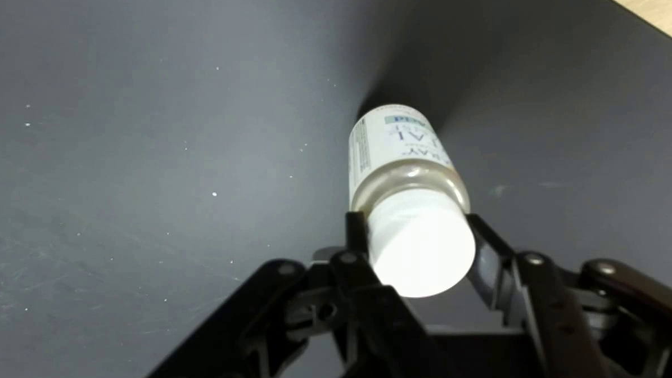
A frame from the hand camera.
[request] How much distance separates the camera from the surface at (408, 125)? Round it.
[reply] It's roughly 20 centimetres from the lens.
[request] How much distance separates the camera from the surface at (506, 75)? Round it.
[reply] It's roughly 24 centimetres from the lens.
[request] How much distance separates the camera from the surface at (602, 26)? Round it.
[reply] It's roughly 23 centimetres from the lens.
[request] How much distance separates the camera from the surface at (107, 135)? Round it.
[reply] It's roughly 27 centimetres from the lens.
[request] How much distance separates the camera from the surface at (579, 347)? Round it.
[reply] It's roughly 8 centimetres from the lens.
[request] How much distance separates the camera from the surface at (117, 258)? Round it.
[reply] It's roughly 32 centimetres from the lens.
